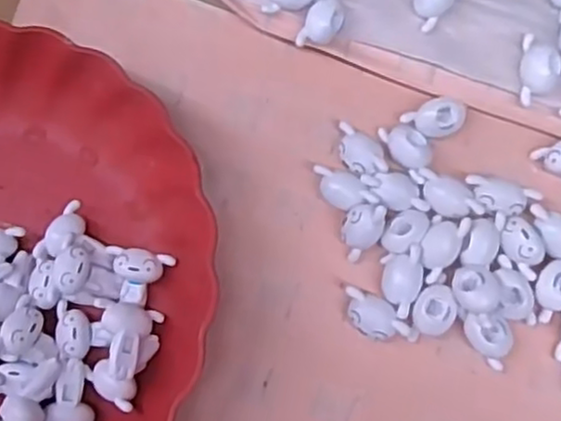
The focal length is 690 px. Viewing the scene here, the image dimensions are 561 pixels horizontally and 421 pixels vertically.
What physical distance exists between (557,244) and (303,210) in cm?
11.8

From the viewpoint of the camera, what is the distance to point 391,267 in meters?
0.328

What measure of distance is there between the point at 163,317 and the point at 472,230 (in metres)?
0.152

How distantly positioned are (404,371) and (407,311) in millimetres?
30

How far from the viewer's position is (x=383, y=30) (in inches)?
13.79

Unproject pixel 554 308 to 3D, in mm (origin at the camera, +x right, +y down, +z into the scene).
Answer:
(124, 45, 326)

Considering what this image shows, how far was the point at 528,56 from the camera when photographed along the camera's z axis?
0.335 m

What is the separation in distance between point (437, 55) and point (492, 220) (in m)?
0.084

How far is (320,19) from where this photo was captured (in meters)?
0.341

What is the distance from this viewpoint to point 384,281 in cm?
32.9

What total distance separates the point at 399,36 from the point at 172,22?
0.122 meters

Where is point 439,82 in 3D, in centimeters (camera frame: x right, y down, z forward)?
(7.7, -6.3, 35.3)

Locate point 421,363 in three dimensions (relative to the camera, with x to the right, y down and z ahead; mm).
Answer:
(66, 73, 331)

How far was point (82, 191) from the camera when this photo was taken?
14.06 inches

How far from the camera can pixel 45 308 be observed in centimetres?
32.9

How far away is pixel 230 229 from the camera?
34.9 cm

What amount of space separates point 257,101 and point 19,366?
0.594 ft

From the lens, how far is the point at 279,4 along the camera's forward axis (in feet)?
1.142
